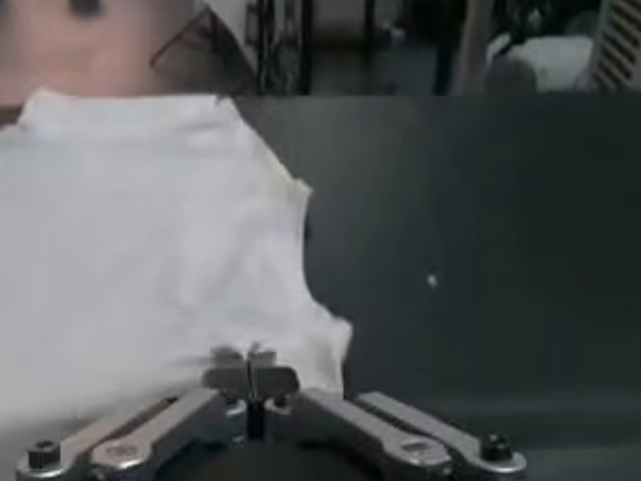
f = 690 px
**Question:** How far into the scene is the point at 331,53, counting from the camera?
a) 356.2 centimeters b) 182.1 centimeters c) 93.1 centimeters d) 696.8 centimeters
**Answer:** a

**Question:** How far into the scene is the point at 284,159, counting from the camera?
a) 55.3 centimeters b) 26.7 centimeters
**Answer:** a

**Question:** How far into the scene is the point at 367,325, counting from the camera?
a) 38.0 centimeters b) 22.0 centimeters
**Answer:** a

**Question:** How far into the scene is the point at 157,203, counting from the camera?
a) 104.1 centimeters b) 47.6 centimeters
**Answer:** b

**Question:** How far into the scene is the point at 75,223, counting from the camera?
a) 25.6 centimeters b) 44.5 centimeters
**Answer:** b

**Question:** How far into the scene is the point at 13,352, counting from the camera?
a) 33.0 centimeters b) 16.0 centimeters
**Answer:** a

